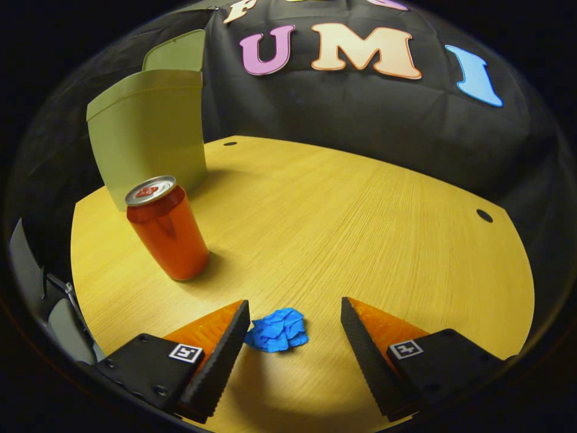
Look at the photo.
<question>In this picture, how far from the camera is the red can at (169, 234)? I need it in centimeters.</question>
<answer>15.9 centimetres</answer>
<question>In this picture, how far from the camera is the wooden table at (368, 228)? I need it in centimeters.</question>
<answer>28.6 centimetres</answer>
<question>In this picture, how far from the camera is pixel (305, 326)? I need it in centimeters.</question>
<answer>15.5 centimetres</answer>
